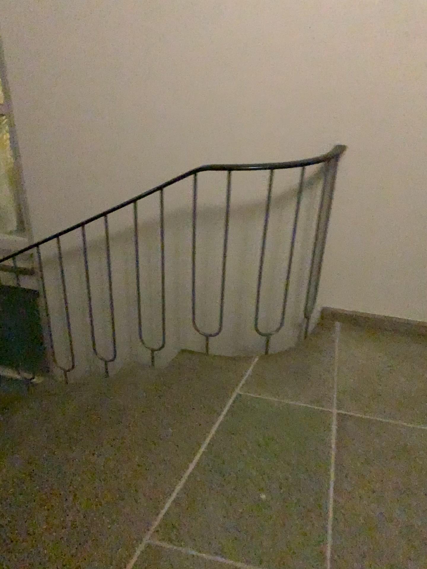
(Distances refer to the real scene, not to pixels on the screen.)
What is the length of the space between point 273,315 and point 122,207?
3.13 ft

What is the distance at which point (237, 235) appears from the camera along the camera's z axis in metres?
2.43

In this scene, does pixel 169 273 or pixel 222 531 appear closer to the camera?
pixel 222 531

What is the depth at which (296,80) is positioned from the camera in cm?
205

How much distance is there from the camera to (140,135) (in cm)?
236

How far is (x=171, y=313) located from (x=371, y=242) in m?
1.10

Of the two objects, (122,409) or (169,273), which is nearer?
(122,409)

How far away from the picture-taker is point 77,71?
230 centimetres

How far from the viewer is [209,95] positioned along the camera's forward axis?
2180mm

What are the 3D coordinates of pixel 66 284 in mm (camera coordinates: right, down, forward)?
(-894, 38, 2889)

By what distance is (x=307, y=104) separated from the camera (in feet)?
6.84

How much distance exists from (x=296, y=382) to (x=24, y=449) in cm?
124

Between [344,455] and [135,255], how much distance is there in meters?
1.33

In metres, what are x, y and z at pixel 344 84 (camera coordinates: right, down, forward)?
(0.56, -0.83, 2.01)

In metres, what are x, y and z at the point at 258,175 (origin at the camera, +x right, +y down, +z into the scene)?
(0.22, -0.50, 2.31)

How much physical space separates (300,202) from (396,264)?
56 centimetres

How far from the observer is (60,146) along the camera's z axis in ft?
8.28

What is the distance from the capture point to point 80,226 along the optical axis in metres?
2.46

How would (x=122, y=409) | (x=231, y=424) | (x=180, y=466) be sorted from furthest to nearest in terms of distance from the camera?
(x=122, y=409) → (x=231, y=424) → (x=180, y=466)

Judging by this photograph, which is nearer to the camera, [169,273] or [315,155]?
[315,155]

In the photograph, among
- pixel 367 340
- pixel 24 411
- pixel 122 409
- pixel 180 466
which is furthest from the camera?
pixel 24 411

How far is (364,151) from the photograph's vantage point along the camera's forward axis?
2.11 meters

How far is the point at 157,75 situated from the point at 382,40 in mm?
986
